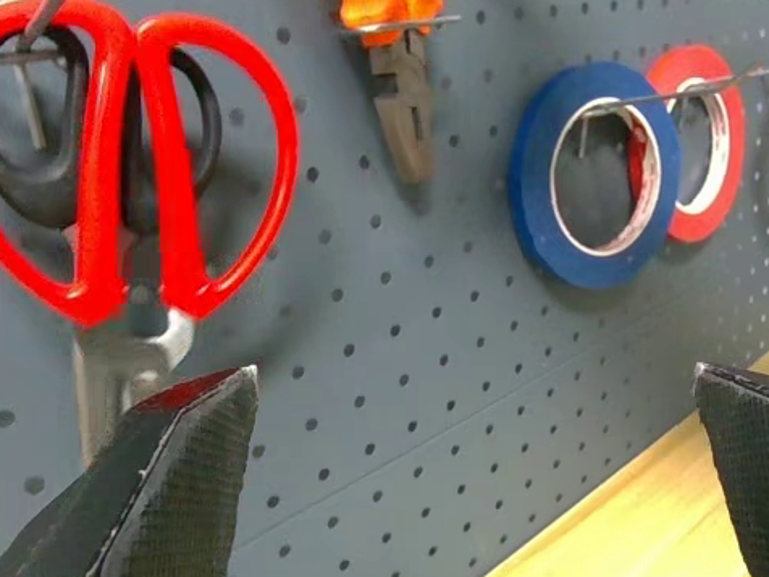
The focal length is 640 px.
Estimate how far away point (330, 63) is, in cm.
23.5
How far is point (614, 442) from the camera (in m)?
0.418
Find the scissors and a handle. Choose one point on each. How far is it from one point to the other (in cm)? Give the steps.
Scissors: pixel (83, 191), depth ≈ 15.9 cm
Handle: pixel (194, 293), depth ≈ 18.0 cm
Offset across the image ≈ 3.2 cm
Depth offset = 18.0 - 15.9 = 2.1 cm
Distance = √(offset across the image² + depth offset²) = √(3.2² + 2.1²) = 3.8 cm
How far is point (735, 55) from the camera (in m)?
0.402
